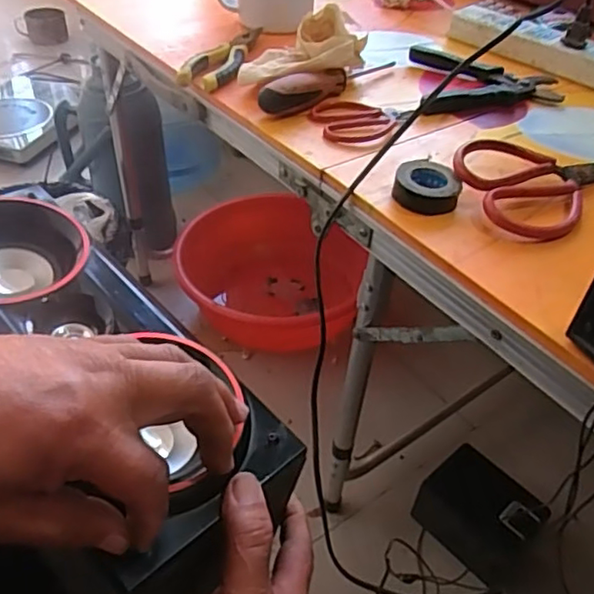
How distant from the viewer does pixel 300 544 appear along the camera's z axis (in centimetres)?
35.8

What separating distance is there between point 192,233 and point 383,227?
76.3 centimetres

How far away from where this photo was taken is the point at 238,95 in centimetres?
63.3

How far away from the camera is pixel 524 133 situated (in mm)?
592

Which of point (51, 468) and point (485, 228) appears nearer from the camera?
point (51, 468)

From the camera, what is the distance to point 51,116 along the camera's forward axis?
5.155 ft

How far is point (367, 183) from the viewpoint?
1.683ft

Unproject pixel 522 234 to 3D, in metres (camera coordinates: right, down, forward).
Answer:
(0.169, -0.047, 0.459)

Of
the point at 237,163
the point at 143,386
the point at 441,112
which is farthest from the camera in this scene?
the point at 237,163

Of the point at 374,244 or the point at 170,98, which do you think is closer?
the point at 374,244

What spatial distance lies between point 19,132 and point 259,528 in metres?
1.533

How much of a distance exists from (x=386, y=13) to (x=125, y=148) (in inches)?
21.53

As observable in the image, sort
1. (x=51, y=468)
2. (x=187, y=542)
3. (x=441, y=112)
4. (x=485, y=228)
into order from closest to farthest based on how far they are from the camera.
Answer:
1. (x=51, y=468)
2. (x=187, y=542)
3. (x=485, y=228)
4. (x=441, y=112)

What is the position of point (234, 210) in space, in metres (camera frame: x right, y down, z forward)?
(-0.123, -0.170, 1.201)

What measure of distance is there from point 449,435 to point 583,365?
0.605 metres

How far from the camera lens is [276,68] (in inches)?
24.10

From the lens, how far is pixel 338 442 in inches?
29.95

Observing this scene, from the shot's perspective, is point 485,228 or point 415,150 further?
point 415,150

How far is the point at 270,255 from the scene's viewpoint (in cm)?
122.3

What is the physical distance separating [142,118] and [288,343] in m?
0.514

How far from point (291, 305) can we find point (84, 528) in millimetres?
943

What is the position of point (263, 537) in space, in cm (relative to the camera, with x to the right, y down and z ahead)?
(-1.6, 11.3, 28.8)

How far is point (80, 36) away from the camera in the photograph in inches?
77.03
